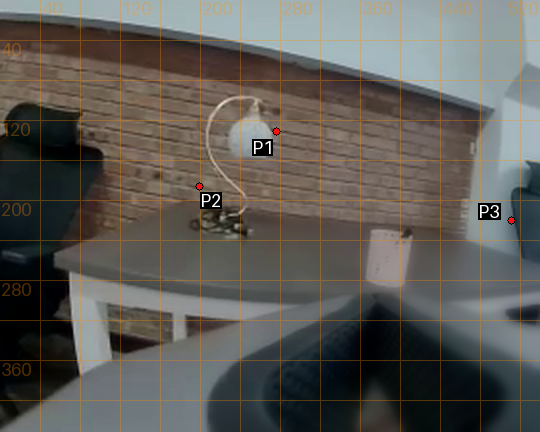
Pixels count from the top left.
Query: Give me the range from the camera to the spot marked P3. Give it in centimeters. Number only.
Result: 112.1
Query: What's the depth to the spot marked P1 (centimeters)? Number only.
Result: 126.4
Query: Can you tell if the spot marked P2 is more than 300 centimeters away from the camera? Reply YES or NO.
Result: NO.
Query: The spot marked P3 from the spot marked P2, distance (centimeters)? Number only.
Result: 149.3
